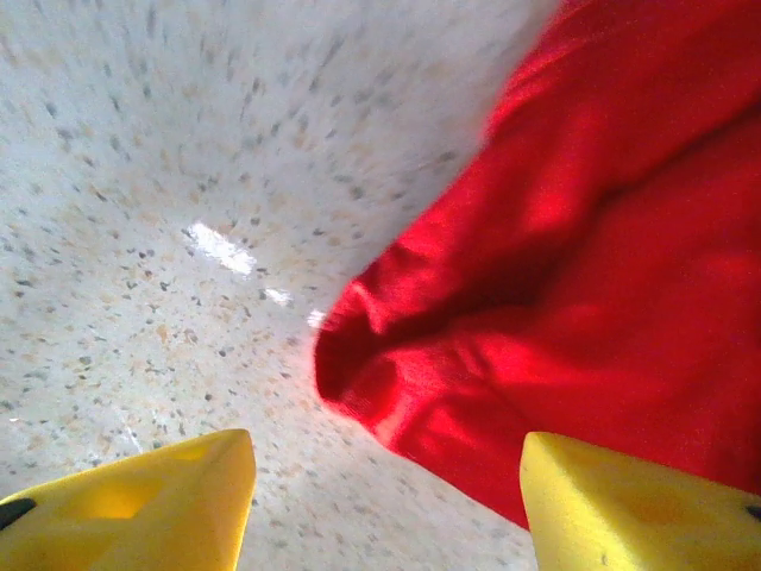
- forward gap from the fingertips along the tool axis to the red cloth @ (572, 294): 0.037 m
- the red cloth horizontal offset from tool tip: right by 0.047 m
